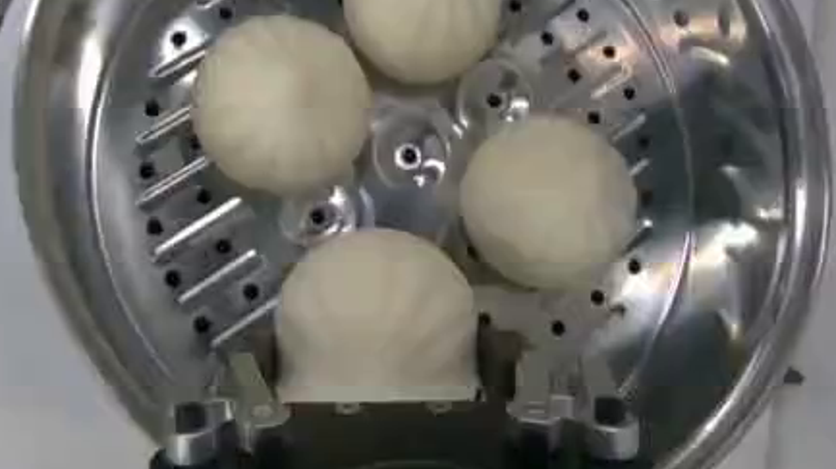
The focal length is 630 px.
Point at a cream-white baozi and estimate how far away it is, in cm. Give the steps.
Pixel: (280, 87)
Edge pixels: (273, 191), (291, 16)
Apparent span = √((291 − 273)² + (191 − 16)²) = 176 px
Actual span ≈ 7.0 cm
Depth = focal length × actual span / apparent span = 630 × 7.0 / 176 = 25.1 cm
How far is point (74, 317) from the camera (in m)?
0.189
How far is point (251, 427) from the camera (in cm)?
12.5
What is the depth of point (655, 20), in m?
0.301
